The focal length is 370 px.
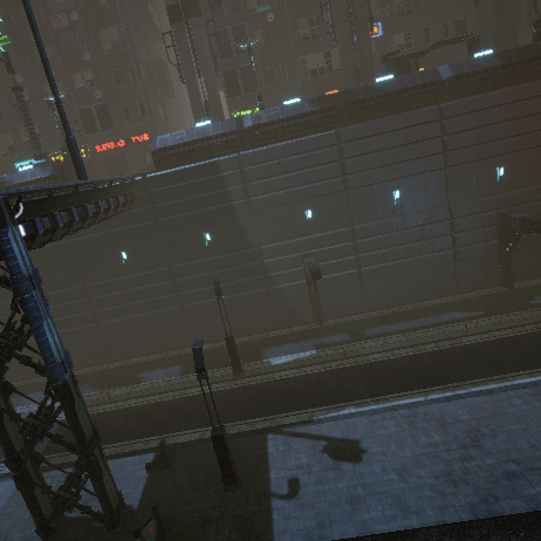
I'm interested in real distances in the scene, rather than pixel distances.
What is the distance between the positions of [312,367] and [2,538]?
49.4ft

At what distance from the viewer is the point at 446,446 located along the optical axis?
1445 cm

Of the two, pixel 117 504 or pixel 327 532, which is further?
pixel 117 504

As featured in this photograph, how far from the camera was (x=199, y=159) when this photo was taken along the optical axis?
2268cm

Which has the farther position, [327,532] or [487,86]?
[487,86]

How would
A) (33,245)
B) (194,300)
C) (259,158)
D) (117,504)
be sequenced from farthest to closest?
(194,300), (259,158), (117,504), (33,245)

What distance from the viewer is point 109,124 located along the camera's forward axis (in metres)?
30.5

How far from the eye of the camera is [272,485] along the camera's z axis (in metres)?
14.1

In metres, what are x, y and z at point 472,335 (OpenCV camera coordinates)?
(10.53, 3.36, 21.01)

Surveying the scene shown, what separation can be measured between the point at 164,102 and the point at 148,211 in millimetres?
20225

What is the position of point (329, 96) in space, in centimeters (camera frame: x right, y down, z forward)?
(348, -1059, 2269)

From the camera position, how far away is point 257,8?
29.9 meters

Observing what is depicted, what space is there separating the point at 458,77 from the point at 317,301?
15.6 meters

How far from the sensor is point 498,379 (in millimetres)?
17350

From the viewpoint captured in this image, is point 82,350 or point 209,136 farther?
point 82,350

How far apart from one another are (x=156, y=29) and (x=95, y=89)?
9808 mm

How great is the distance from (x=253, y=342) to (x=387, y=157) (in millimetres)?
14199

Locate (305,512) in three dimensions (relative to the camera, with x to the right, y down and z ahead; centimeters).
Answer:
(106, 794, 1286)

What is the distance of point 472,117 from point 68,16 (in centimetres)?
3053

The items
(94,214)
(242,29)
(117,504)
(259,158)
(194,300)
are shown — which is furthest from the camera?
(242,29)

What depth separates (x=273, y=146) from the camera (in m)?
22.3

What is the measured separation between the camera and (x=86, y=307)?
2458 cm

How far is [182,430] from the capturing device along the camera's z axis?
700 inches
